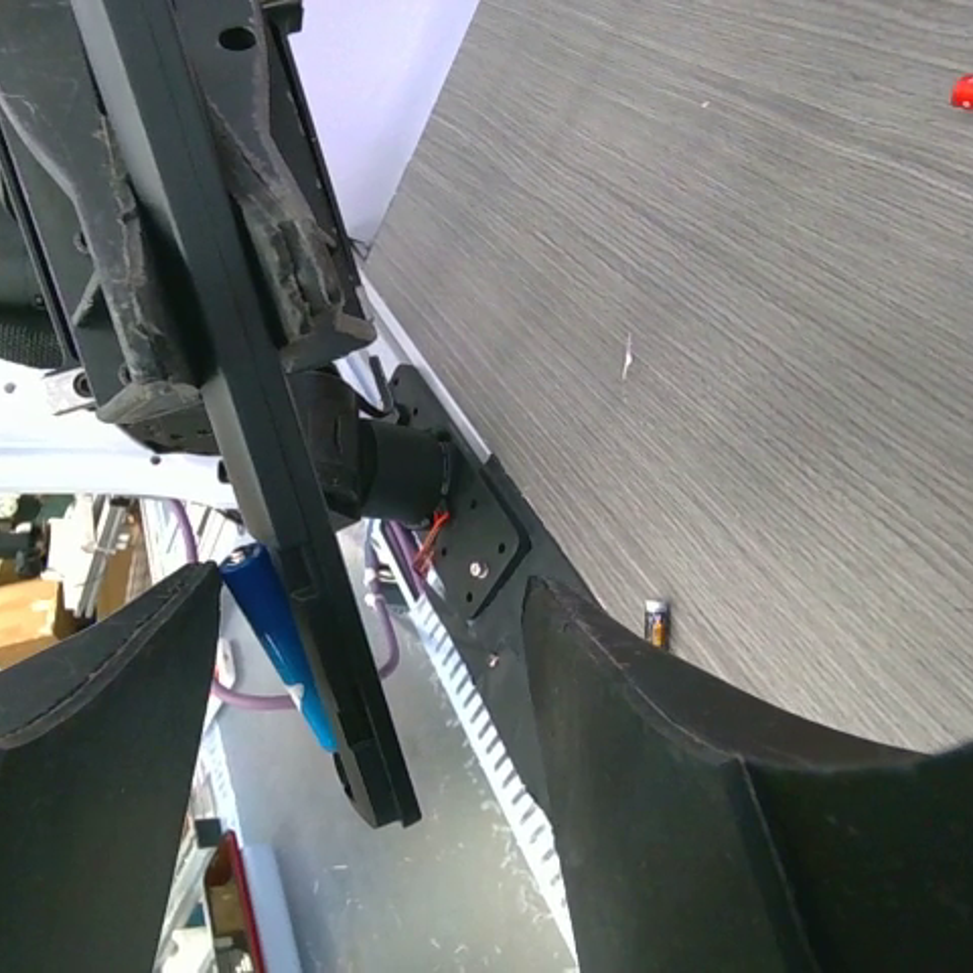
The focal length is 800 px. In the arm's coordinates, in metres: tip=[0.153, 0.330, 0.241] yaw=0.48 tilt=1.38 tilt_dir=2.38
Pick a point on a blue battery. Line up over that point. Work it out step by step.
Blue battery: pixel (284, 653)
Going straight down, the gripper lands at: (960, 655)
Gap right in the picture ≈ -0.001 m
Gap up in the picture ≈ -0.014 m
Picture right, in the arm's axes = (cos(yaw), sin(yaw)) = (cos(0.48), sin(0.48)) = (0.887, 0.462)
Picture up, in the arm's axes = (-sin(yaw), cos(yaw)) = (-0.462, 0.887)
Move = gap right · picture right + gap up · picture up = -0.001 · (0.887, 0.462) + (-0.014) · (-0.462, 0.887) = (0.006, -0.013) m
Goal = tip + move = (0.153, 0.330) + (0.006, -0.013) = (0.159, 0.317) m
Length of the move = √(0.006² + (-0.013)²) = 0.014 m
Lined up already (within 0.02 m)? 0.014 < 0.02, so yes
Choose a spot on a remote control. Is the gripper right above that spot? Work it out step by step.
Remote control: pixel (240, 406)
Going straight down, the gripper lands at: (960, 655)
Gap right in the picture ≈ 0.028 m, ignoring height (the point only appears left of the landing spot because of the viewpoint)
Gap up in the picture ≈ 0.016 m
Picture right, in the arm's axes = (cos(yaw), sin(yaw)) = (cos(0.48), sin(0.48)) = (0.887, 0.462)
Picture up, in the arm's axes = (-sin(yaw), cos(yaw)) = (-0.462, 0.887)
Move = gap right · picture right + gap up · picture up = 0.028 · (0.887, 0.462) + 0.016 · (-0.462, 0.887) = (0.017, 0.027) m
Goal = tip + move = (0.153, 0.330) + (0.017, 0.027) = (0.170, 0.357) m
Length of the move = √(0.017² + 0.027²) = 0.032 m
Lined up (within 0.02 m)? 0.032 ≥ 0.02, so no
